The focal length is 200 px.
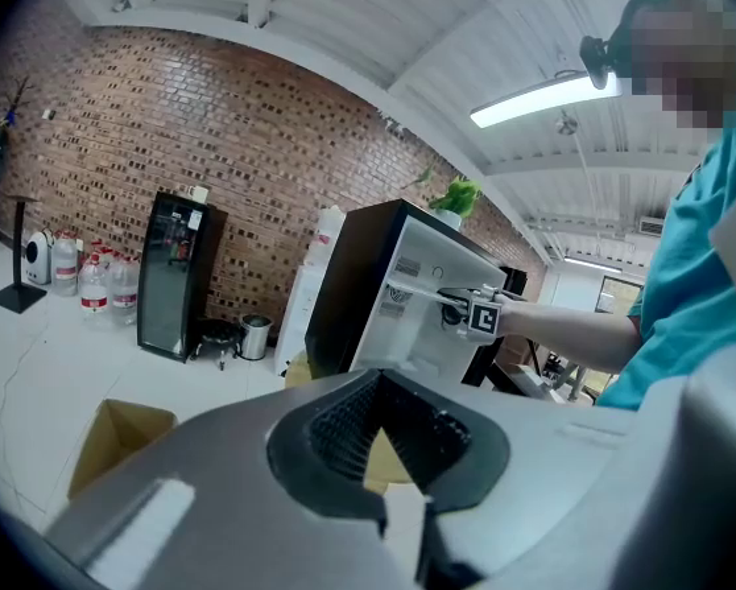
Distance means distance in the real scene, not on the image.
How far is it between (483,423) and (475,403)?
0.015 m

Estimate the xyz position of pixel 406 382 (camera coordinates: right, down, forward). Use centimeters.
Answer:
(1.9, 4.4, 9.6)

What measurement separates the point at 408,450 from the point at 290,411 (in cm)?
6.2

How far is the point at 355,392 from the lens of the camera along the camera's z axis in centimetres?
9.0

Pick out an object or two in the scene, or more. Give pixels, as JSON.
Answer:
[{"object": "fridge", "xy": [389, 301]}]

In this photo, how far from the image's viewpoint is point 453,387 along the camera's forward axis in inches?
3.52

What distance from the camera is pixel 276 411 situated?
6.7cm

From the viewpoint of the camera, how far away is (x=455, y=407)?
7.1 cm

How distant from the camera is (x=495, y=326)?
0.357m

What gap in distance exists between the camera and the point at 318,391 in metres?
0.086

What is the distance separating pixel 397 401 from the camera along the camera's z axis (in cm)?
9.4

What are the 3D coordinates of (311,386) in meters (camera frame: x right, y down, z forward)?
(-0.026, 0.043, 0.090)

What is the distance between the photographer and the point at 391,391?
0.099m
